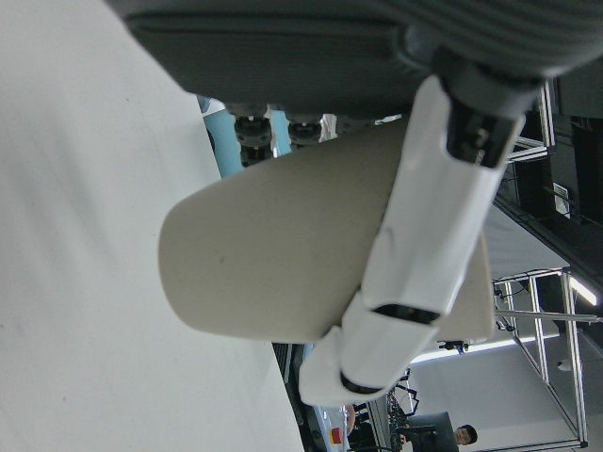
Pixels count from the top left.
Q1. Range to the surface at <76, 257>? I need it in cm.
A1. 29.4 centimetres

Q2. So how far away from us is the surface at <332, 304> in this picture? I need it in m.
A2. 0.112 metres

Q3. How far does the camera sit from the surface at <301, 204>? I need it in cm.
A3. 11.4 centimetres

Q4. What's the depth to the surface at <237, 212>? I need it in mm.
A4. 123 millimetres

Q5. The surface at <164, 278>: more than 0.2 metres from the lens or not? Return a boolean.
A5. False

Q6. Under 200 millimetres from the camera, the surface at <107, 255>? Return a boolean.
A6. False

